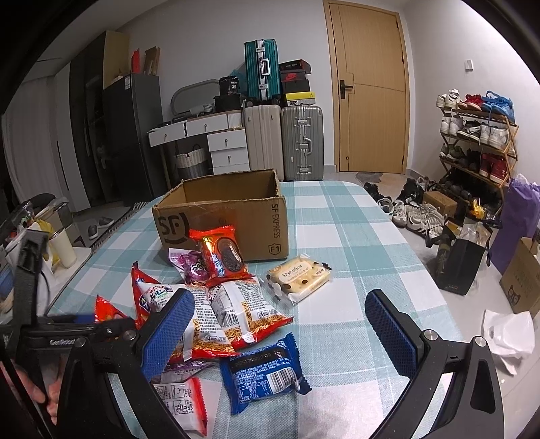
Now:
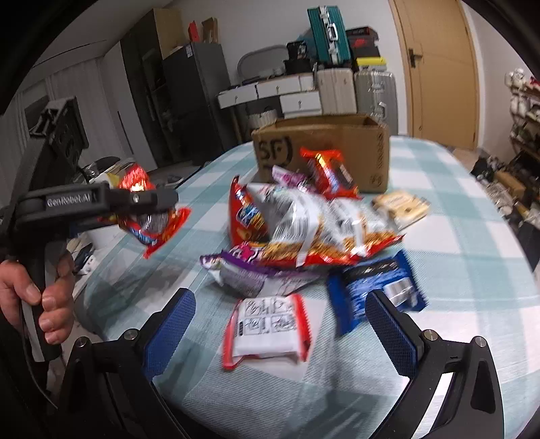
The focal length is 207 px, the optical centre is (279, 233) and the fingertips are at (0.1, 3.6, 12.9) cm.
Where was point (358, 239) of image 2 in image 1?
[244, 328]
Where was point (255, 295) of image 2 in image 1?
[159, 383]
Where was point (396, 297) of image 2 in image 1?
[278, 384]
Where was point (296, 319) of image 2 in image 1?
[194, 403]
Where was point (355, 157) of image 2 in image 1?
[250, 230]
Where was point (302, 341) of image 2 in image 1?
[200, 420]
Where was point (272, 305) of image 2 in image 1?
[172, 391]
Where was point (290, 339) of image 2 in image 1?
[189, 420]
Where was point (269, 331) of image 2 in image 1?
[172, 413]
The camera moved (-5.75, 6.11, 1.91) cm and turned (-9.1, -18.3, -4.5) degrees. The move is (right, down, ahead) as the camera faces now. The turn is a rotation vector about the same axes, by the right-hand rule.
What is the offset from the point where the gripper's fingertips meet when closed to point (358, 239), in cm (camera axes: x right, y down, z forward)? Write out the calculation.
Match in image 1: (244, 328)
Lens distortion: too large to triangulate
Depth ≈ 20.2 cm
Right of the camera ≈ 8.2 cm
Down from the camera ≈ 0.7 cm
Offset = (right, down, depth) - fingertips = (8.2, 0.7, 20.2) - (0.1, 3.6, 12.9) = (8.1, -2.9, 7.3) cm
Would the fingertips close on that exact spot? no
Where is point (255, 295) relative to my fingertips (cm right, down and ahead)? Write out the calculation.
Match in image 1: (159, 383)
Lens distortion: too large to triangulate
Depth ≈ 17.9 cm
Right of the camera ≈ -2.1 cm
Down from the camera ≈ 5.6 cm
Offset = (right, down, depth) - fingertips = (-2.1, 5.6, 17.9) - (0.1, 3.6, 12.9) = (-2.2, 2.0, 5.0) cm
Would the fingertips close on that exact spot? no
